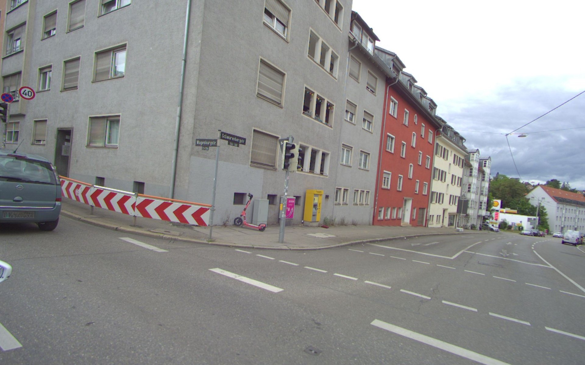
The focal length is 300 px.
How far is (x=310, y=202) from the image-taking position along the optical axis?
1509cm

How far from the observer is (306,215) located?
15.2 meters

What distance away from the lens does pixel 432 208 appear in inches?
1523

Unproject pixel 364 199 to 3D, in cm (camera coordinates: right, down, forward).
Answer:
(515, 63, 2197)

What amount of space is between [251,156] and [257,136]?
93cm

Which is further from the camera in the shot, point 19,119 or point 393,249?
point 19,119

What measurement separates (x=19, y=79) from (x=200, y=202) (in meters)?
15.8

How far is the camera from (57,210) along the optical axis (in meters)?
5.97

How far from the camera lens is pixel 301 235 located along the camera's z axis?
12.0 meters

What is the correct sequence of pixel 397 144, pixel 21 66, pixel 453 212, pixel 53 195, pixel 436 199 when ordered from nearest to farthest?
pixel 53 195, pixel 21 66, pixel 397 144, pixel 436 199, pixel 453 212

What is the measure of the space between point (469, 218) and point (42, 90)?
60719 mm

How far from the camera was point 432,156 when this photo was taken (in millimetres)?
36790

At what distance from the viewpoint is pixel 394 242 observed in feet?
51.4

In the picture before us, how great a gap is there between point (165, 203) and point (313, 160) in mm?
9778

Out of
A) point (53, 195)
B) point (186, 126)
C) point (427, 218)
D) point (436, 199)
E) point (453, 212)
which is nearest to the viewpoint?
point (53, 195)

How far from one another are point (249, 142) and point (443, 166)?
36303 millimetres

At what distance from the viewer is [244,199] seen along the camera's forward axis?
11840 millimetres

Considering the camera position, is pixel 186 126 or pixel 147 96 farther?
pixel 147 96

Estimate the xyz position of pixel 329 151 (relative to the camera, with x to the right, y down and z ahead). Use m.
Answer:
(2.05, -2.18, 17.16)

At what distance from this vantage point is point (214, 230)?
9965mm

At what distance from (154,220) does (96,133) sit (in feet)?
23.8

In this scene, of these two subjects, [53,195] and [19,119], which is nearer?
[53,195]

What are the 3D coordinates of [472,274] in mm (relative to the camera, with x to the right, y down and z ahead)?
(4953, 2245, 8322)
